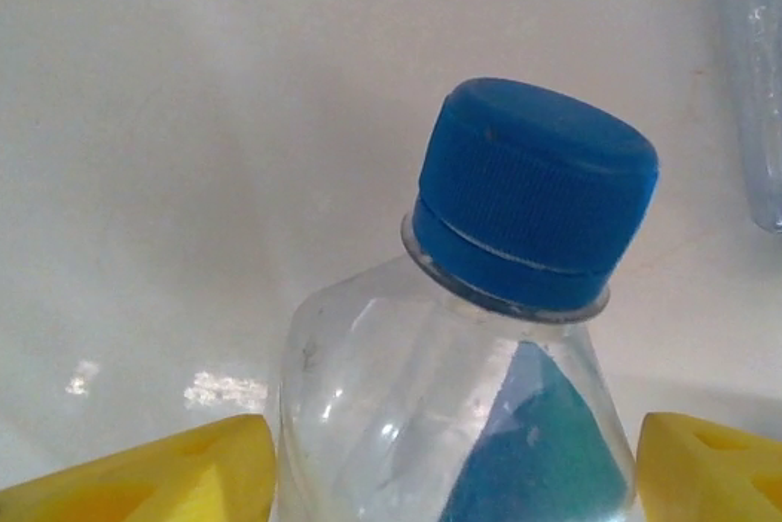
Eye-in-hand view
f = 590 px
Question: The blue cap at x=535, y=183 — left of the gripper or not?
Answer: No

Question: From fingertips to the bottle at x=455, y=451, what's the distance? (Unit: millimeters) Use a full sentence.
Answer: The straight-line distance between the gripper tips and the bottle at x=455, y=451 is 11 millimeters.

